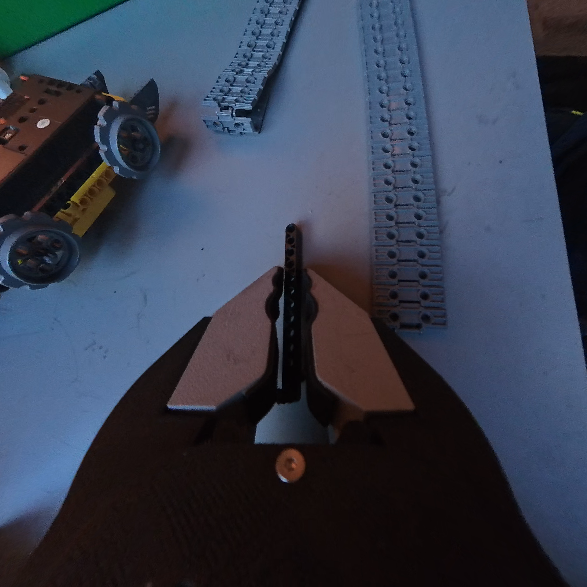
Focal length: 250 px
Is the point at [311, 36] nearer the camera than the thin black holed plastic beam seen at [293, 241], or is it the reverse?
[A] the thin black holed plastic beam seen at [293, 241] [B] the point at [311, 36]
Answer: [A] the thin black holed plastic beam seen at [293, 241]
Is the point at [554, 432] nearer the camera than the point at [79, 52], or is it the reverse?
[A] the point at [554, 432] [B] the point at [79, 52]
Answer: [A] the point at [554, 432]
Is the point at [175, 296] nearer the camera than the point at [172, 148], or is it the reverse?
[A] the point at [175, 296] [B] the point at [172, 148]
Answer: [A] the point at [175, 296]
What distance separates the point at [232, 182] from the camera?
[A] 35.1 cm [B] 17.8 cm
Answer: [B] 17.8 cm
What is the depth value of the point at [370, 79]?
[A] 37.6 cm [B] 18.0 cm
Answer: [B] 18.0 cm
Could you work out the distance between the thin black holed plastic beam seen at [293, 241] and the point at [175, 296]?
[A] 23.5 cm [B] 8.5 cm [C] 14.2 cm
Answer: [B] 8.5 cm
